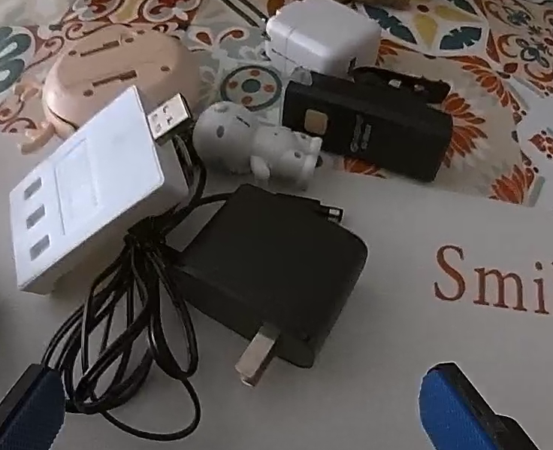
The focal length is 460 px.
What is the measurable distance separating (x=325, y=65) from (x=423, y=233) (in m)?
0.08

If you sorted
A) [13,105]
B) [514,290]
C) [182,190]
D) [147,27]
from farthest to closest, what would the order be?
1. [147,27]
2. [13,105]
3. [514,290]
4. [182,190]

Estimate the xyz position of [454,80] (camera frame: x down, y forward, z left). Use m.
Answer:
(-0.078, 0.228, -0.096)

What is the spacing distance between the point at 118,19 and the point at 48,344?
19.8 centimetres

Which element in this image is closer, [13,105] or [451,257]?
[451,257]

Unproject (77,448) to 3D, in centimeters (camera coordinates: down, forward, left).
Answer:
(7.7, 13.6, 6.8)

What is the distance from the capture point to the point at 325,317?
13.8 centimetres

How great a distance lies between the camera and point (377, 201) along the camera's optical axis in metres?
0.19

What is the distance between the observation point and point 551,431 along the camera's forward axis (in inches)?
5.54

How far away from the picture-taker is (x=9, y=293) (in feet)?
0.54

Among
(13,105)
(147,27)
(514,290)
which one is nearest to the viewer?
(514,290)

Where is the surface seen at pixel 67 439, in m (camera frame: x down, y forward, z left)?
(0.075, 0.138, 0.072)

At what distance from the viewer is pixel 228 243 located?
0.15 m

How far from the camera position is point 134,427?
0.465 ft

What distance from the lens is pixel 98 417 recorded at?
5.61 inches

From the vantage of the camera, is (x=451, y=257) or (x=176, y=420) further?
(x=451, y=257)

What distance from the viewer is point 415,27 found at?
0.822 feet

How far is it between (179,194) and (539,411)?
152 mm

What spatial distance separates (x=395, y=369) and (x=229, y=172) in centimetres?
10.1

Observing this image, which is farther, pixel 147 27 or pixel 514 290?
pixel 147 27

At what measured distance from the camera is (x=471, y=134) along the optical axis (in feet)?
0.69

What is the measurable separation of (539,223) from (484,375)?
0.252 ft

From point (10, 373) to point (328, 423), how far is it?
119 millimetres
